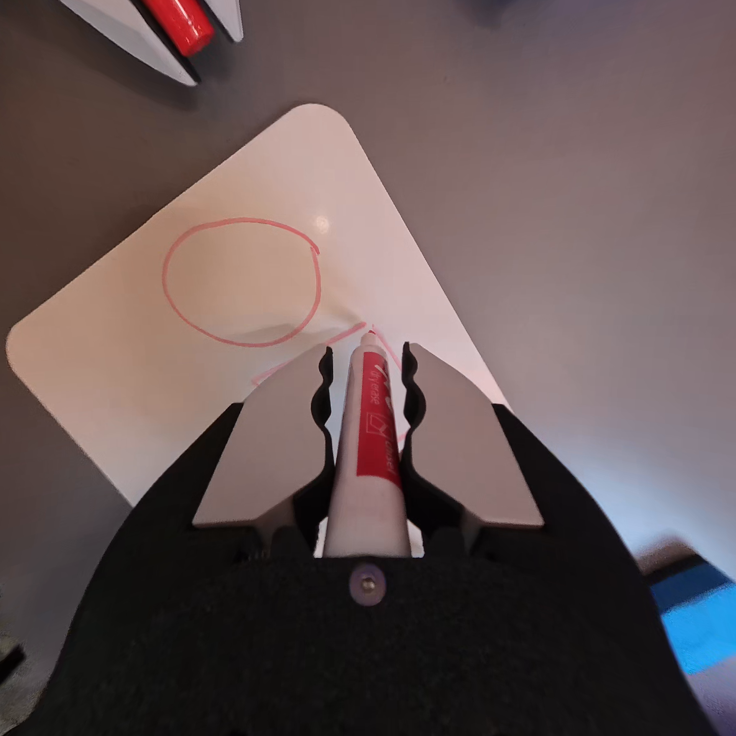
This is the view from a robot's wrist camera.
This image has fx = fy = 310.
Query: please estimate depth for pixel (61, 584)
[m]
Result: ~0.211 metres
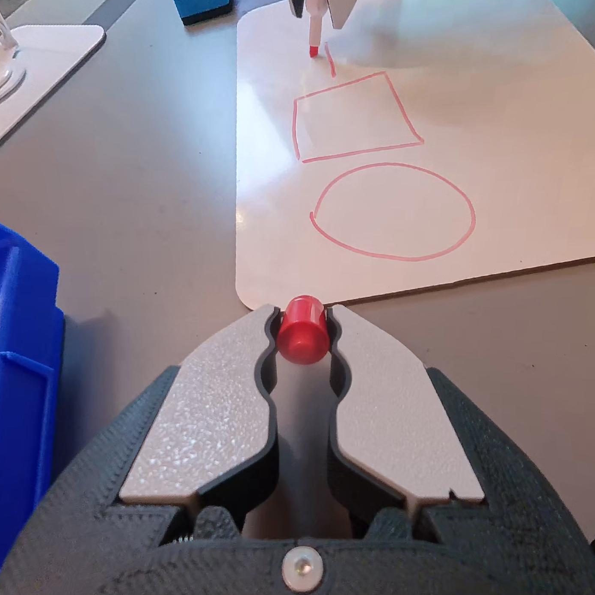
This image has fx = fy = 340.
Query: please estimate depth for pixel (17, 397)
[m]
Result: ~0.135 metres
